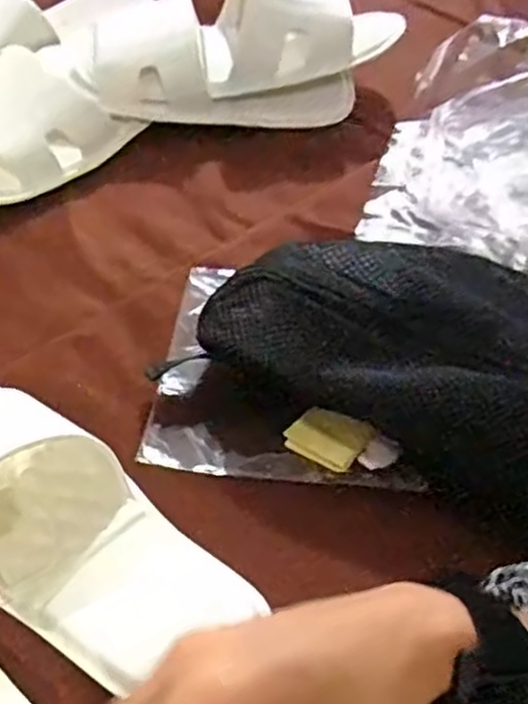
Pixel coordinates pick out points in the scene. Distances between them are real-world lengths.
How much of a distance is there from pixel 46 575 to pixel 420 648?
0.651ft

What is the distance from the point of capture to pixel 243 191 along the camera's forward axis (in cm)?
61.7

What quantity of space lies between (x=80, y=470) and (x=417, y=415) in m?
0.191

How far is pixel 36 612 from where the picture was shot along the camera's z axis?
328 millimetres

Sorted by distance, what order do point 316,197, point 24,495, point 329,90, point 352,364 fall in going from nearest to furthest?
point 24,495 → point 352,364 → point 316,197 → point 329,90

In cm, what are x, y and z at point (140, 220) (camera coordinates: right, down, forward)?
(-9.9, -9.9, 58.1)

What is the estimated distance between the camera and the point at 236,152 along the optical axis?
65.8 cm

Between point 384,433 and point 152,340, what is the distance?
17.1 centimetres

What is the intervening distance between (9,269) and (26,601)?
0.932ft

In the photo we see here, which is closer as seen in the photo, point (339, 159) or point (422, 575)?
point (422, 575)

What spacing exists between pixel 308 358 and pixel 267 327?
0.032m

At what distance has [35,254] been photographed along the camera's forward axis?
54.8 centimetres

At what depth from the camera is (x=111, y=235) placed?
1.851ft

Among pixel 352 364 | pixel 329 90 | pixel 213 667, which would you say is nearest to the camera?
pixel 213 667

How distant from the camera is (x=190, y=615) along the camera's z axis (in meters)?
0.323

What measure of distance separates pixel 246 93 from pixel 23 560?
17.25 inches

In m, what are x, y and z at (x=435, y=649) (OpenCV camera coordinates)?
(0.058, 0.101, 0.236)

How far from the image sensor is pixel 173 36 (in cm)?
63.2

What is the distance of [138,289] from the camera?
52.2cm

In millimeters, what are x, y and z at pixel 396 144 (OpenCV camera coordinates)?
(104, -162, 644)

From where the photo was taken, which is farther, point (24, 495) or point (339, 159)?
point (339, 159)

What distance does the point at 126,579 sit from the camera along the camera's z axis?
1.108 ft

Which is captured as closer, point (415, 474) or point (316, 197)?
point (415, 474)
